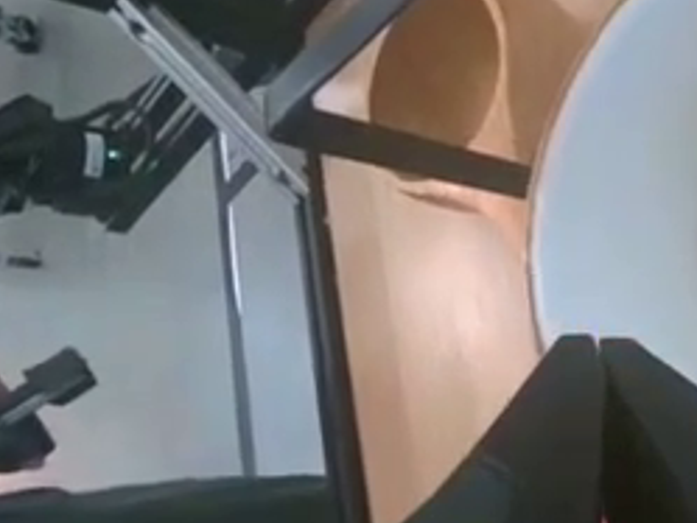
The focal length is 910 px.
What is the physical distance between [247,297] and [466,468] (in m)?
2.325

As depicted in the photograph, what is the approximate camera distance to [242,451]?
228.1 cm

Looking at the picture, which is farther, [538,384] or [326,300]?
[326,300]

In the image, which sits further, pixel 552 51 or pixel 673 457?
pixel 552 51

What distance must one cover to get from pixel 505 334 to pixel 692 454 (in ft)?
1.072

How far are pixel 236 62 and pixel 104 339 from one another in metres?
2.662

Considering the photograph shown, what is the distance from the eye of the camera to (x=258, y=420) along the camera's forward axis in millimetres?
2255

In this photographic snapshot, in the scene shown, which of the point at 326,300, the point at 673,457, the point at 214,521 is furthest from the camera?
the point at 214,521

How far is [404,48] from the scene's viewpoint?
0.380 meters

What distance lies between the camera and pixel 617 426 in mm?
83

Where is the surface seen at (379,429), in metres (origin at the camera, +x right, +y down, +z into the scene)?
(0.017, 0.085, 0.469)

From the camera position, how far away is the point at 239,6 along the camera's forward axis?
57.3 centimetres

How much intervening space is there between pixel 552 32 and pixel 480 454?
0.289 meters

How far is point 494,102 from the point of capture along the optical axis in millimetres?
318

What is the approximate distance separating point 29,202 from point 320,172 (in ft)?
0.977

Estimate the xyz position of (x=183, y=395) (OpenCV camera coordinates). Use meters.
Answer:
(-0.431, 0.362, 2.582)

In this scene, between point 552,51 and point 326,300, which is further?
point 326,300

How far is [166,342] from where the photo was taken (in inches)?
107.54

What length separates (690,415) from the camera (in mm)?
77

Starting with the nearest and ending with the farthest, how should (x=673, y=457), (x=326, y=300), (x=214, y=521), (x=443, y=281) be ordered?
(x=673, y=457) → (x=443, y=281) → (x=326, y=300) → (x=214, y=521)

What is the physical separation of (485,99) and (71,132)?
19.12 inches

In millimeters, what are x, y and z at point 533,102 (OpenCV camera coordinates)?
(67, -57, 320)

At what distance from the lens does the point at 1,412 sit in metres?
0.564
